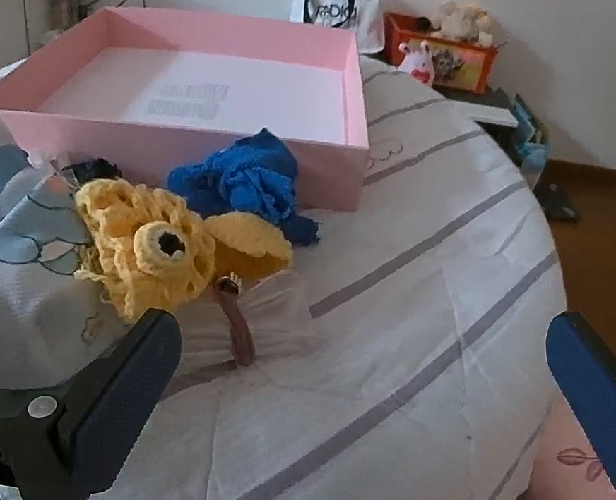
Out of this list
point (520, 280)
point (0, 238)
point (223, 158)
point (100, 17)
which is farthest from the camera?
point (100, 17)

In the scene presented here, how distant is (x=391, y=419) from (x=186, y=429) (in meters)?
0.091

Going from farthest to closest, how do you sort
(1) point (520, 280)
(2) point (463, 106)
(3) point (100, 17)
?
1. (2) point (463, 106)
2. (3) point (100, 17)
3. (1) point (520, 280)

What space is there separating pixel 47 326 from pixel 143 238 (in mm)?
54

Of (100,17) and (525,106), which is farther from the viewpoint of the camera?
(525,106)

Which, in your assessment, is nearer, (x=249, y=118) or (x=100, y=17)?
(x=249, y=118)

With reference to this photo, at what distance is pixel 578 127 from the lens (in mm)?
1631

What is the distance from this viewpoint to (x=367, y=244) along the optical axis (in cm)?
26.9

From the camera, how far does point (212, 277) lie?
20.0 centimetres

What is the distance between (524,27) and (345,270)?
1.569 metres

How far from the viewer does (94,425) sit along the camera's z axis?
0.234 feet

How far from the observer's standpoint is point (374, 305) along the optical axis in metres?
0.235

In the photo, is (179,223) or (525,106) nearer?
(179,223)

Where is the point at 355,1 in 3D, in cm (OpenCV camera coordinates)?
(13.4, -76.6, 118.5)

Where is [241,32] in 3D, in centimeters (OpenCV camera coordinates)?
(-8.0, -23.8, 43.7)

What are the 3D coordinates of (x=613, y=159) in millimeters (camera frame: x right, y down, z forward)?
(1518, -416, 1750)

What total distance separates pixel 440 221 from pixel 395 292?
7.9 centimetres

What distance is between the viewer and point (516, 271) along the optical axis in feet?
0.873

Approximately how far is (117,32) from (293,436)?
1.557 ft

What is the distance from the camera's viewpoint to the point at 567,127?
64.26 inches

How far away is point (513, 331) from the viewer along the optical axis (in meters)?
0.231

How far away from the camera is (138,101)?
359 mm

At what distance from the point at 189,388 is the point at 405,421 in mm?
99
